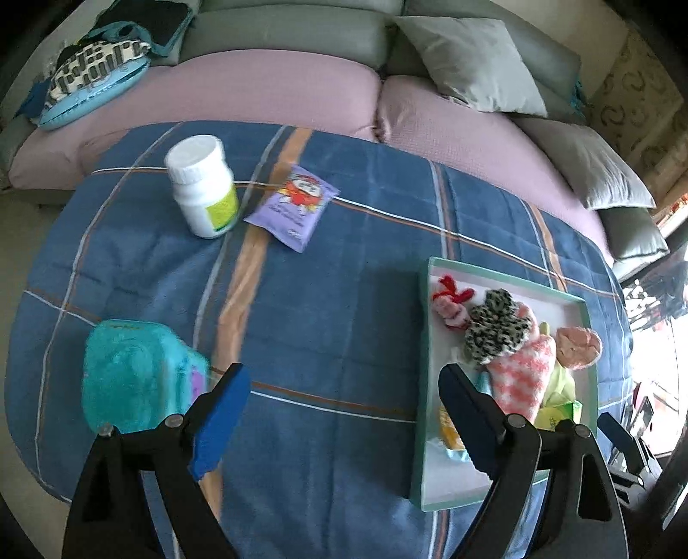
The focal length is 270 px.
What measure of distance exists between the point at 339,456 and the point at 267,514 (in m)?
0.081

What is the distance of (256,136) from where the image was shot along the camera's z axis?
0.318 m

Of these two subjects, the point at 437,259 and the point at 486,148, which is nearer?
the point at 437,259

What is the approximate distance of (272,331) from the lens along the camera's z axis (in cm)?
21.9

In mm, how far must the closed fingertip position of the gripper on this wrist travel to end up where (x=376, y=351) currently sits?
102

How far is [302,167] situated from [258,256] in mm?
137

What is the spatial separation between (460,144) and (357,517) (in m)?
0.587

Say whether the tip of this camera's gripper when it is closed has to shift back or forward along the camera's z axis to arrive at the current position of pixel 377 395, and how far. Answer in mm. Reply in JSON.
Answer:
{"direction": "forward", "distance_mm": 81}

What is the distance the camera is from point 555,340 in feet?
0.834

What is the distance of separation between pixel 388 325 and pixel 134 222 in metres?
0.305

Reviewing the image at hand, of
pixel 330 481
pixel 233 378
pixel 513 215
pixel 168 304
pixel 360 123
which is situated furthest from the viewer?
pixel 360 123

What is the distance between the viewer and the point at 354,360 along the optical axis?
0.221 metres

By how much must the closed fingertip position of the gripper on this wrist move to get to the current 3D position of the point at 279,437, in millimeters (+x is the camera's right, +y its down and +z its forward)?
(-50, 77, 53)

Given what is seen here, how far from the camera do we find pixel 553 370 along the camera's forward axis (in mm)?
219

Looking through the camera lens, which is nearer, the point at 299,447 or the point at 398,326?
the point at 299,447

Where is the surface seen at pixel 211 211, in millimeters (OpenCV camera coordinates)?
(-121, -78, 212)

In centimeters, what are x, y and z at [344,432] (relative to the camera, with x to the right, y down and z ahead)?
(0.1, 11.1, 19.4)

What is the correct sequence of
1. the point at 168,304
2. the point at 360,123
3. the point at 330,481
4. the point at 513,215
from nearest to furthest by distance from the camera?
1. the point at 330,481
2. the point at 168,304
3. the point at 513,215
4. the point at 360,123

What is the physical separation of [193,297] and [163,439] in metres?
0.184

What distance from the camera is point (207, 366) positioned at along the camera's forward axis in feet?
0.641

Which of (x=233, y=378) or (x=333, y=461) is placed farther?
(x=333, y=461)

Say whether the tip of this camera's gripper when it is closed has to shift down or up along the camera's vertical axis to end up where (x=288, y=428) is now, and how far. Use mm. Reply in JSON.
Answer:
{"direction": "down", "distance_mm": 71}

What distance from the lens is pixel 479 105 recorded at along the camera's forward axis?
1.660ft

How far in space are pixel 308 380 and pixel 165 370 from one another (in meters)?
0.116

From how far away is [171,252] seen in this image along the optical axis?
22.8cm

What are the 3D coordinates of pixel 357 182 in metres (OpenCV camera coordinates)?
(0.018, -0.140, 0.304)

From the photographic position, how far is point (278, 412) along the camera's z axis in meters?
0.192
